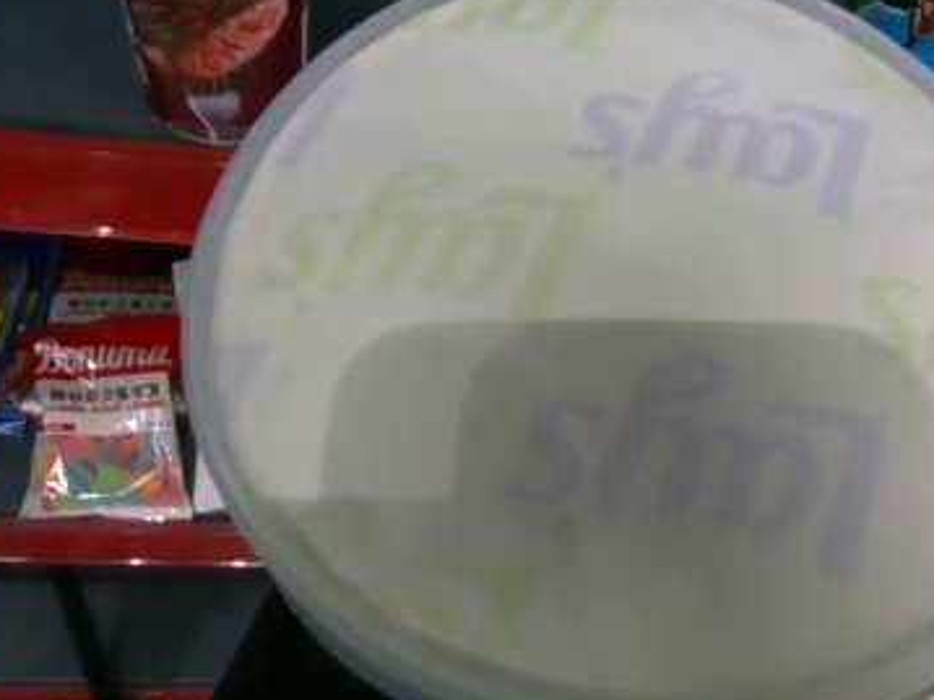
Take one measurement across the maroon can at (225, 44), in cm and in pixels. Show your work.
True size ≈ 5.8 cm
Endpoints: (133, 44), (303, 44)
Size in the image = 303 - 133 = 170 px
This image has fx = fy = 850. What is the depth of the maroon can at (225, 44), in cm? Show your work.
Depth = focal length · true size / size in the image = 850 · 5.8 / 170 = 29.0 cm
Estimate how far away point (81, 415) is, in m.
0.687
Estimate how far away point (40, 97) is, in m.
0.331
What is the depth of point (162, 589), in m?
1.054
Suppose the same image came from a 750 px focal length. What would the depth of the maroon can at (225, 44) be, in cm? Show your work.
Depth = focal length · true size / size in the image = 750 · 5.8 / 170 = 25.6 cm
